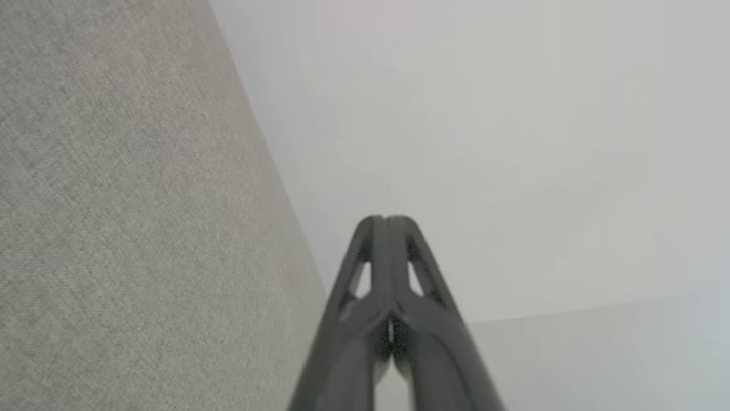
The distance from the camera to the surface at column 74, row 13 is 207mm.
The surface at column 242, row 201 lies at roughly 327mm from the camera.
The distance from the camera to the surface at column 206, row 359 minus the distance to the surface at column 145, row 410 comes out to 46mm.
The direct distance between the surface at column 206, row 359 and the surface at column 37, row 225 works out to 115mm.
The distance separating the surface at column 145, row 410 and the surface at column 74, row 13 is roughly 167mm.
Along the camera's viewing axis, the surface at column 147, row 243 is 232mm out.
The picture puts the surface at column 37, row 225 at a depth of 180mm.
